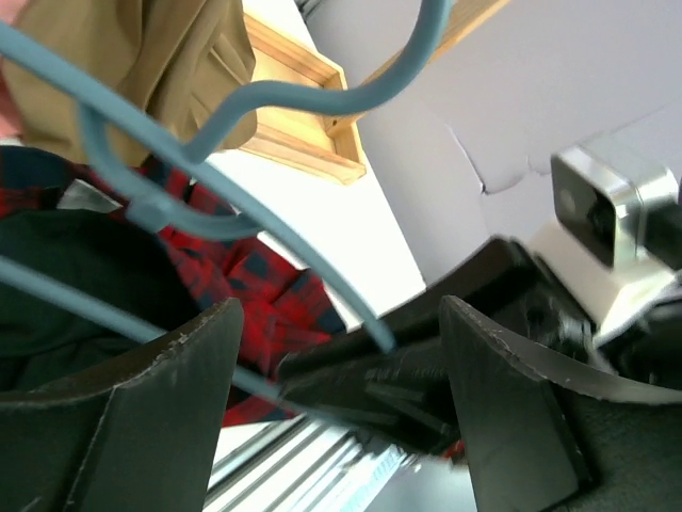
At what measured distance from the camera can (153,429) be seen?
8.3 centimetres

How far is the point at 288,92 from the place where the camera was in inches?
4.60

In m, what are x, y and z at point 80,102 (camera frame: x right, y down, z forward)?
(-0.067, -0.039, 0.108)

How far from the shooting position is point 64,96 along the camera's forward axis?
371mm

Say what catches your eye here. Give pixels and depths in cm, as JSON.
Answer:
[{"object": "skirt", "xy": [266, 299], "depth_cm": 50.2}]

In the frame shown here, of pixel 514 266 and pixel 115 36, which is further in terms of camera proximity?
pixel 115 36

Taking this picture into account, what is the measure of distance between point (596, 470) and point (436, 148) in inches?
32.30

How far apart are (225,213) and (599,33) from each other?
2.061 ft

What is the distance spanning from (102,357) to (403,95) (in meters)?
0.73

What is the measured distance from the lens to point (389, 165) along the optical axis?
35.18 inches

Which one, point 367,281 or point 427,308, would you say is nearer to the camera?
point 427,308

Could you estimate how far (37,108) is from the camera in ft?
1.18

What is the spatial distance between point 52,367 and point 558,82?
0.78m

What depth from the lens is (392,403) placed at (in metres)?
0.18

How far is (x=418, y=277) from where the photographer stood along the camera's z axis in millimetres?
817

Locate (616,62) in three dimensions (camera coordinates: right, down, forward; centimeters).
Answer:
(42.7, -29.1, 62.7)

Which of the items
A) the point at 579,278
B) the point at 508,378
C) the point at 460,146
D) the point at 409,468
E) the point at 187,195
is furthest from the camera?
the point at 460,146

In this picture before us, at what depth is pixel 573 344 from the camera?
0.515 ft
